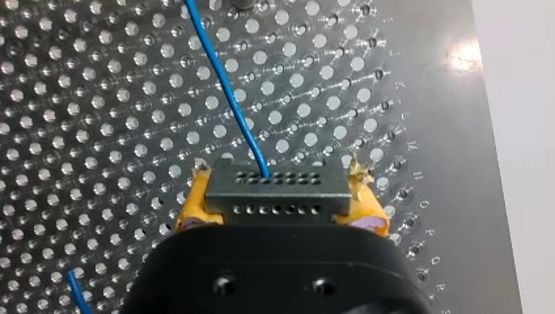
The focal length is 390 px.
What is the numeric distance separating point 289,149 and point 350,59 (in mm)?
71

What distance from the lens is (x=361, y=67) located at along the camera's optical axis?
0.25m

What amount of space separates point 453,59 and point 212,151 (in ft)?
0.55

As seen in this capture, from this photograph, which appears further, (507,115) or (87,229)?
(87,229)

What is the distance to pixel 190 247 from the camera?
0.269 ft

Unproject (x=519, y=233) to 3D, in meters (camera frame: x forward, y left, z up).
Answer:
(0.270, -0.166, -0.049)

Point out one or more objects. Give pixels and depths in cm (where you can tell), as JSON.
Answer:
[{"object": "blue cable", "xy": [225, 84]}, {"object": "connector", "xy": [275, 190], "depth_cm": 12.3}]

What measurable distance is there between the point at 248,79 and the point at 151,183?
0.10 m

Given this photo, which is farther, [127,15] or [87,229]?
[87,229]

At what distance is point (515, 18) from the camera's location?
0.25 meters

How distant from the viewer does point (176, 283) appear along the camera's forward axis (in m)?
0.07

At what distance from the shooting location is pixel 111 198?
29.3cm

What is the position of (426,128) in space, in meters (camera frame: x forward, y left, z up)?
(0.254, -0.097, 0.021)

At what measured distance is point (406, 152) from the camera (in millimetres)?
258

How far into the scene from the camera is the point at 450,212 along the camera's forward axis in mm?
261

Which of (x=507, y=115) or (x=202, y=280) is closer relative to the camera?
(x=202, y=280)

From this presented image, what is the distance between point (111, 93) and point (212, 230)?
0.23 meters

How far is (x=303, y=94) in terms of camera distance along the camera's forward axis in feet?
0.85
